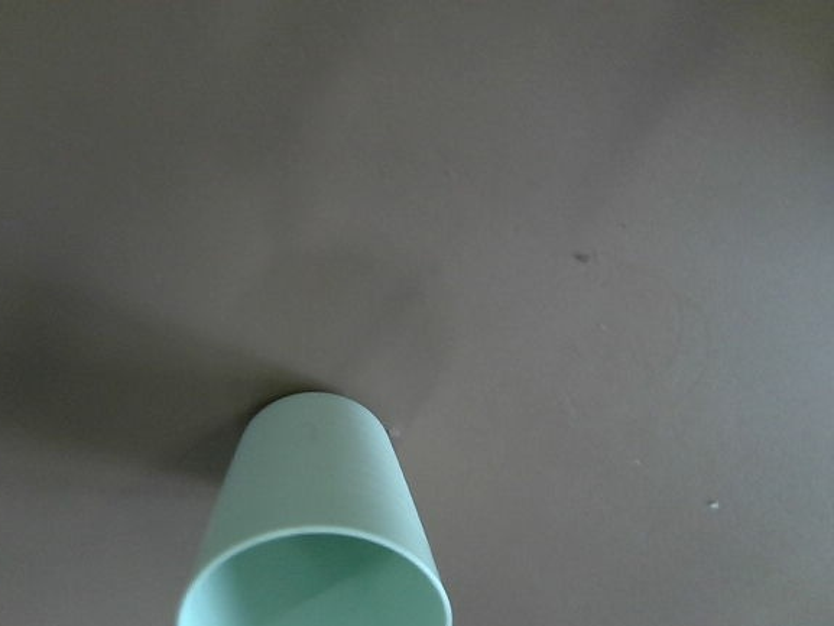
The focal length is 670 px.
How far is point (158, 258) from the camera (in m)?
0.218
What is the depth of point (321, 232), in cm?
21.8
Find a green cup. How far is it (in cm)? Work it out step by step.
Position in the image: (318, 521)
Edges: (203, 543), (427, 543)
Span in pixels = 427 − 203 = 224 px
Real span ≈ 6.0 cm
Distance = focal length × real span / span in pixels = 670 × 6.0 / 224 = 17.9 cm
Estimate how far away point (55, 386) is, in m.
0.239
